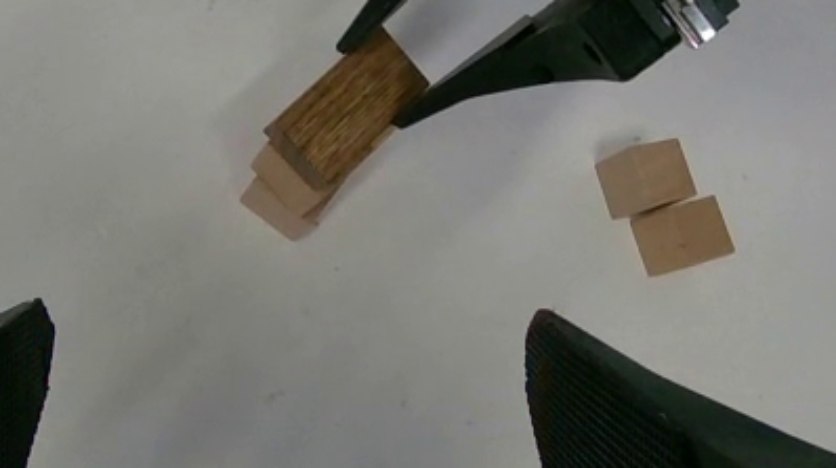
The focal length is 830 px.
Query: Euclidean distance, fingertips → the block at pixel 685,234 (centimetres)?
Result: 29.8cm
